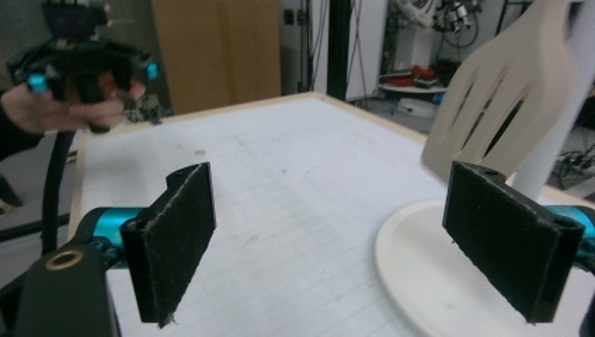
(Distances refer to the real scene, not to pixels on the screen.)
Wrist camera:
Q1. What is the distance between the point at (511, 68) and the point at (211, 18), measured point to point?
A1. 193.9 cm

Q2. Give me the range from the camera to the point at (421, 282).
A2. 25.4 cm

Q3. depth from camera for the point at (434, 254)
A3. 28.2 cm

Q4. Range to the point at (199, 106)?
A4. 200.6 cm

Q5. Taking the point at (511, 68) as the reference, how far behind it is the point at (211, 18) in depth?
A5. 163.3 cm

